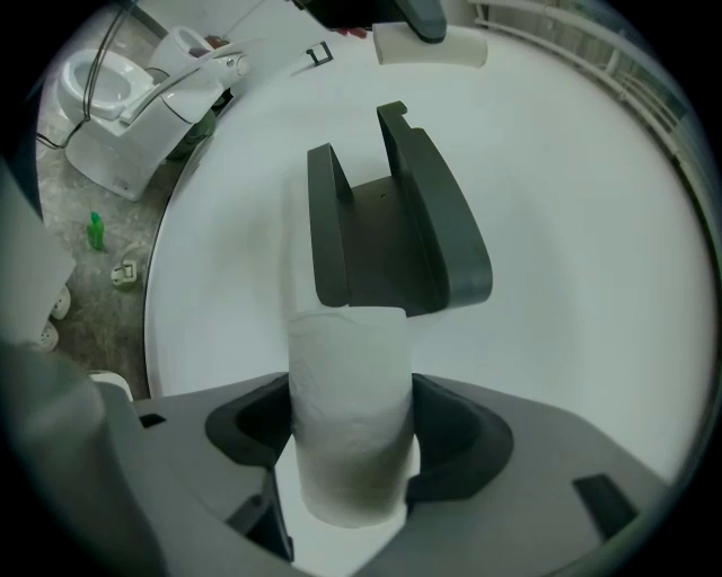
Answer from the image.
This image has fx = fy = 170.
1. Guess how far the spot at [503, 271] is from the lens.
Its depth is about 14 cm.
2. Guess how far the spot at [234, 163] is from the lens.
Its depth is about 36 cm.
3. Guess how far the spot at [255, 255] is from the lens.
Its depth is about 25 cm.
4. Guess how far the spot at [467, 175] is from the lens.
Its depth is about 17 cm.
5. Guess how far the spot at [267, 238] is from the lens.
Its depth is about 25 cm.
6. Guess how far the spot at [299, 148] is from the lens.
Its depth is about 28 cm.
